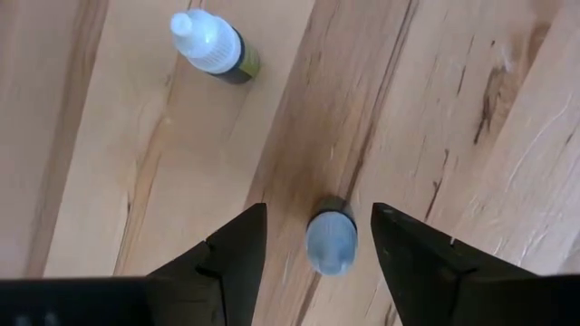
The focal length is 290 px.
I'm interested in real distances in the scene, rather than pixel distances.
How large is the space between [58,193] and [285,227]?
122 mm

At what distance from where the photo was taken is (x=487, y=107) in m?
0.120

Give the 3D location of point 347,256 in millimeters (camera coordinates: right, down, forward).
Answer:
(17, 30, 97)

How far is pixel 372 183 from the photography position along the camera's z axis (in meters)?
0.130

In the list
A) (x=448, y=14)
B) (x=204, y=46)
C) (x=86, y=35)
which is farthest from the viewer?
(x=86, y=35)

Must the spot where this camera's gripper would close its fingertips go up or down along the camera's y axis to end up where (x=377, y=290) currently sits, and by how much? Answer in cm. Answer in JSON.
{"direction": "down", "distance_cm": 4.0}

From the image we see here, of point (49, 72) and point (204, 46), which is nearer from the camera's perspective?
point (204, 46)

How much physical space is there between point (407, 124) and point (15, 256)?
0.218 m

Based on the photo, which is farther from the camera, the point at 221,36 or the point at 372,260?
the point at 372,260

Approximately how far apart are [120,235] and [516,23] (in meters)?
0.204

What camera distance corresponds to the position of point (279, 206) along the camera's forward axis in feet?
0.450

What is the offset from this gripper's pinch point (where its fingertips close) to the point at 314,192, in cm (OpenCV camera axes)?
(-0.2, -0.6, 2.5)

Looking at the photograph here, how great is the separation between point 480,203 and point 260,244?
9.6 centimetres

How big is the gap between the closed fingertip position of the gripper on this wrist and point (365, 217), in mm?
32

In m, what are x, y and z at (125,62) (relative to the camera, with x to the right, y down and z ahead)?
(-0.080, -0.048, 0.138)

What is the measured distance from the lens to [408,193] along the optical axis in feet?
0.422

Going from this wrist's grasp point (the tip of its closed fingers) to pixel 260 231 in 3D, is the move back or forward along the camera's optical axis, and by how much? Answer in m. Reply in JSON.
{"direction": "back", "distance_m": 0.018}

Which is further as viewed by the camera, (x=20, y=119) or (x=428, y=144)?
(x=20, y=119)

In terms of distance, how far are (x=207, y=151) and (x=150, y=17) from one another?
66 mm

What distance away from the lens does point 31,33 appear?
14.2cm

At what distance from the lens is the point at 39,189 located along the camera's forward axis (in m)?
0.154

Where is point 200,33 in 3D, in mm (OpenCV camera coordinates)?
(-28, -38, 87)

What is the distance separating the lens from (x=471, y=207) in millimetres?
126

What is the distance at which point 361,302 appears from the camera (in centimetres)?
13.8

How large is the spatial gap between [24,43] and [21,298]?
165 mm

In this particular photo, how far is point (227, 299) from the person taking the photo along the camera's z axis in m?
0.063

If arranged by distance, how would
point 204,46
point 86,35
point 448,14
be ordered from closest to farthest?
point 204,46 → point 448,14 → point 86,35
